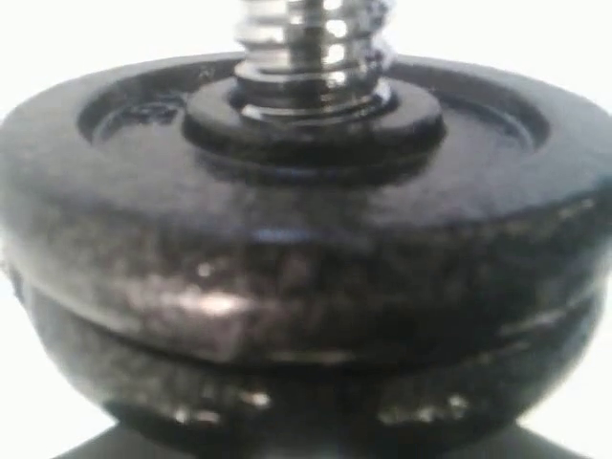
Work out whether pixel 68,417 or pixel 126,44 is the more distant one.
pixel 126,44
Pixel 32,387 — depth? Give it in cm. Leave out the unit.
26.3
How far is pixel 582,26 from where the picture was taken? Give it in cm. Leave out the unit.
27.7
What's the z-distance of pixel 136,15 from the camera? Give it in cm. Leave out the unit.
30.6
depth from camera for pixel 415,24
Give it in cm. Leave out the unit.
28.5
How far is pixel 32,387 from pixel 126,44? Give it in cm. Leave out the unit.
21.1
